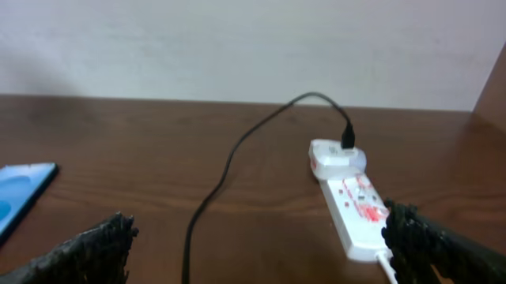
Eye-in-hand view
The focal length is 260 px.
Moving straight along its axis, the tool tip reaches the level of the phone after 221 mm.
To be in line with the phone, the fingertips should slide 309 mm to the left.
